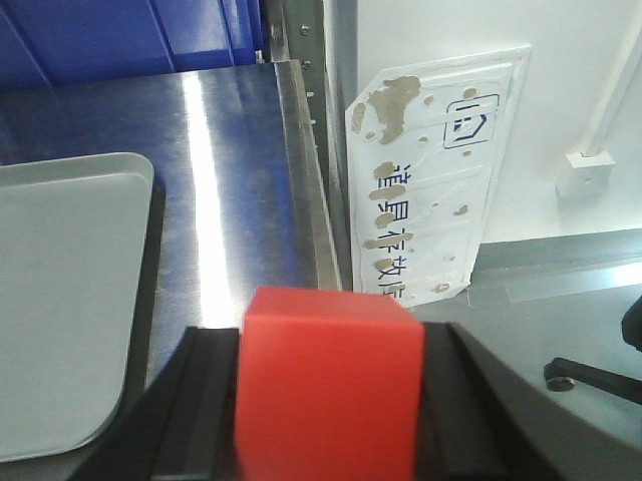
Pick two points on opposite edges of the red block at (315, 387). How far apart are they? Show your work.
Real span ≈ 3.3 cm
Edge pixels: (238, 382), (419, 394)
Apparent span = √((419 - 238)² + (394 - 382)²) = 181 px
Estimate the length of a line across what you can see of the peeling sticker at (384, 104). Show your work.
Real span ≈ 6.5 cm
Edge pixels: (369, 98), (404, 112)
Apparent span = √((404 - 369)² + (112 - 98)²) = 38 px
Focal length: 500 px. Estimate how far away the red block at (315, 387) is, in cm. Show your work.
Depth = focal length · real span / apparent span = 500 · 3.3 / 181 = 9.1 cm
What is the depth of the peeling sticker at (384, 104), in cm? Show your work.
Depth = focal length · real span / apparent span = 500 · 6.5 / 38 = 85.5 cm
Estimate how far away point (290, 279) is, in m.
0.333
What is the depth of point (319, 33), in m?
0.677
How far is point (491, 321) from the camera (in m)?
1.183
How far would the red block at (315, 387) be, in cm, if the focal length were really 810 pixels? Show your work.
Depth = focal length · real span / apparent span = 810 · 3.3 / 181 = 14.8 cm
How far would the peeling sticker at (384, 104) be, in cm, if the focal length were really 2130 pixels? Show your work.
Depth = focal length · real span / apparent span = 2130 · 6.5 / 38 = 364.3 cm
